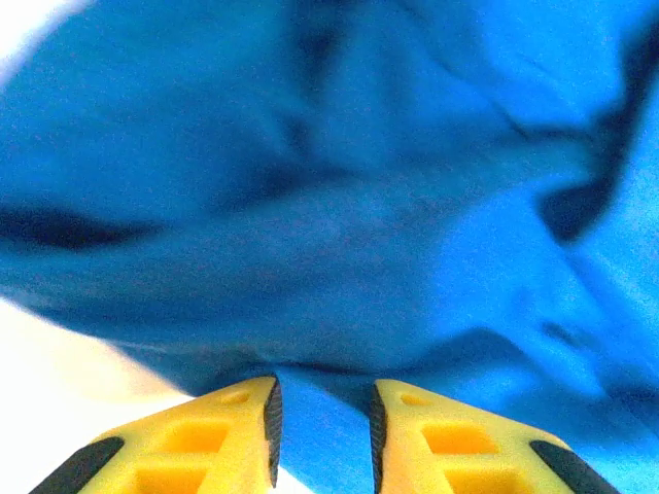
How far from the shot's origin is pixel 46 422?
8.6 cm

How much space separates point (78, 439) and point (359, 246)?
78 mm

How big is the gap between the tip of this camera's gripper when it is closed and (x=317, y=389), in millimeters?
11

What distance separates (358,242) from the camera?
97 millimetres

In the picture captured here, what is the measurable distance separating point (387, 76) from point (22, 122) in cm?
7.5

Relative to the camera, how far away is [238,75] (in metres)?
0.08

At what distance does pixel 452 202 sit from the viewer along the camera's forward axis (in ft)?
0.33

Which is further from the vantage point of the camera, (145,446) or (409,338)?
(409,338)

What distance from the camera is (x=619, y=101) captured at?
0.10 meters

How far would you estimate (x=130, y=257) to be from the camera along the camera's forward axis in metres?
0.09

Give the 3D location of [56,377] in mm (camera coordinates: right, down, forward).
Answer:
(-57, 27, 85)

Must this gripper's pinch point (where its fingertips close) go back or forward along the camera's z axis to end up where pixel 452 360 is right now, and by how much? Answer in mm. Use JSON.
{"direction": "forward", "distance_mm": 21}

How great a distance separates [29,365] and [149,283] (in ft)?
0.09

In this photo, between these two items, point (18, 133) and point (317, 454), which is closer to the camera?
point (18, 133)

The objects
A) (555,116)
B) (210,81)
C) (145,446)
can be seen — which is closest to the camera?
(145,446)

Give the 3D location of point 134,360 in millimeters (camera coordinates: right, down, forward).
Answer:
(-44, 26, 94)

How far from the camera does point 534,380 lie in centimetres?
12.2

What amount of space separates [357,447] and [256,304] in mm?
50

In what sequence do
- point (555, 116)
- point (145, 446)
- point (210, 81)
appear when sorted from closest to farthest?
point (145, 446) → point (210, 81) → point (555, 116)

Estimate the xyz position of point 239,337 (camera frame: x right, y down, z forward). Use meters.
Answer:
(-0.020, 0.021, 0.096)

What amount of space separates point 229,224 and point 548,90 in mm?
87

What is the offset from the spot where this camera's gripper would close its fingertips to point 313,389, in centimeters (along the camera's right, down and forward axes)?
(-0.3, 0.2, 1.1)

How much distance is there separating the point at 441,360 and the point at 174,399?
71 mm

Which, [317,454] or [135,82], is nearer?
[135,82]

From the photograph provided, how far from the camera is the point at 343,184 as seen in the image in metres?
0.09

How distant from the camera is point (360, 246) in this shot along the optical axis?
0.10 m

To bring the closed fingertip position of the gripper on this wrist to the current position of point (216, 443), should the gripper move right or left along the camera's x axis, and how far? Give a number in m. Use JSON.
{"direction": "left", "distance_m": 0.020}
